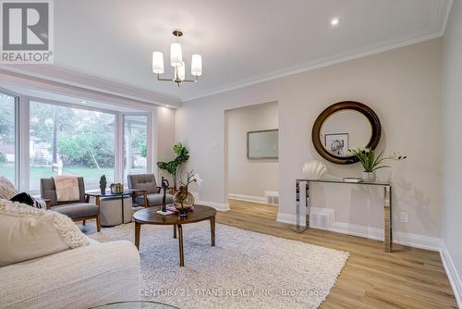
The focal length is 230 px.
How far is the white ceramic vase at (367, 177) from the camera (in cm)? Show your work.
Endpoints: (361, 176), (375, 176)
Physical size ≈ 18.8 cm
Size in the image = 375 − 361 = 14 px
Depth = focal length × physical size ÷ size in the image = 230 × 18.8 ÷ 14 = 308.9 cm
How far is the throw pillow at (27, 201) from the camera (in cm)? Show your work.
Endpoints: (9, 199), (42, 207)
Physical size ≈ 29.3 cm
Size in the image = √((42 − 9)² + (207 − 199)²) = 34 px
Depth = focal length × physical size ÷ size in the image = 230 × 29.3 ÷ 34 = 198.2 cm
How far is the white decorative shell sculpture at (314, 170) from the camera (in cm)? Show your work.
Endpoints: (301, 169), (326, 169)
Physical size ≈ 38.3 cm
Size in the image = 326 − 301 = 25 px
Depth = focal length × physical size ÷ size in the image = 230 × 38.3 ÷ 25 = 352.4 cm
